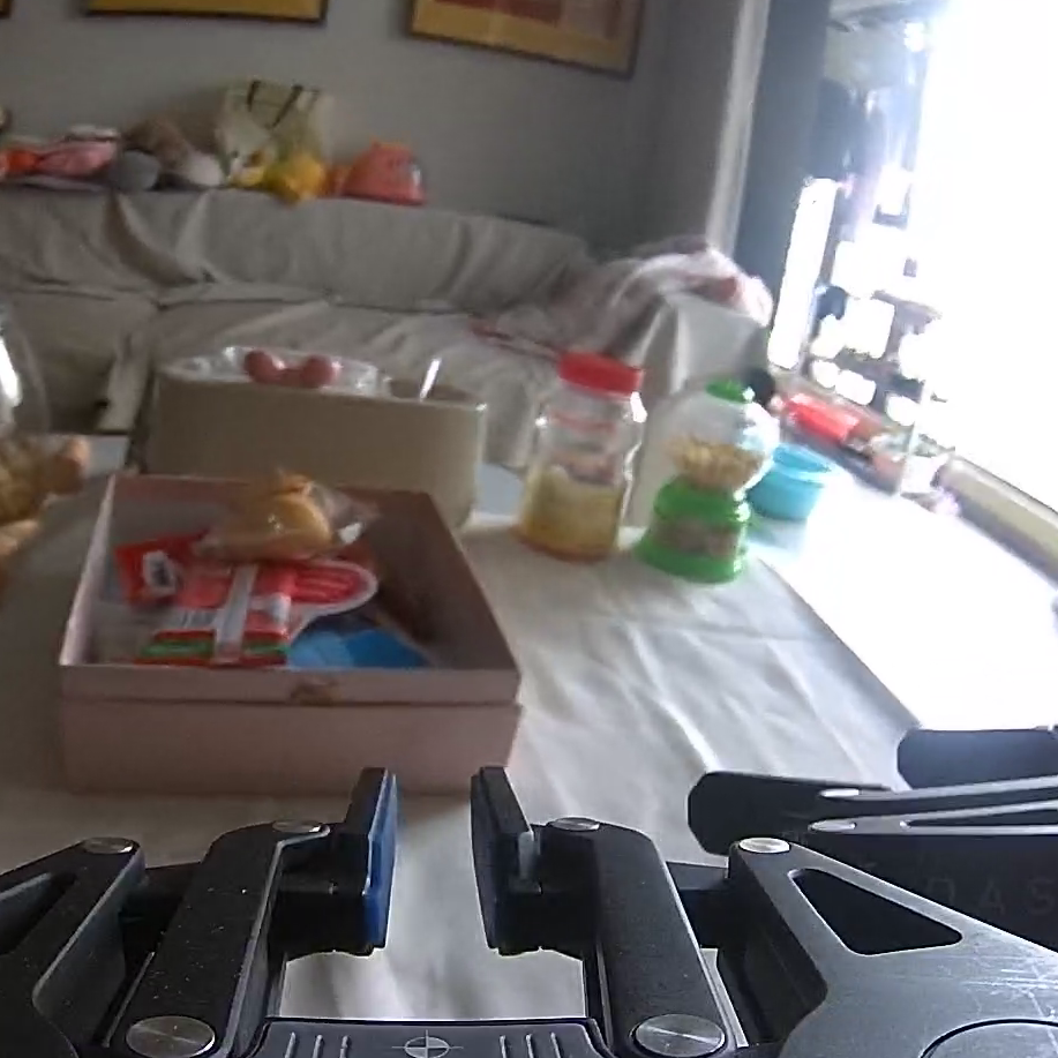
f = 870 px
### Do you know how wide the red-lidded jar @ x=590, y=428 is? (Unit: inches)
3.1 inches.

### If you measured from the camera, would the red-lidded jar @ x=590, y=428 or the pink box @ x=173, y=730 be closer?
The pink box.

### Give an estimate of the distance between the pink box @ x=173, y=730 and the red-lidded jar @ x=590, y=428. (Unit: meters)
0.399 meters.

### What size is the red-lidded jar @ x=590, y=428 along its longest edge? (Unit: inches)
6.1 inches.

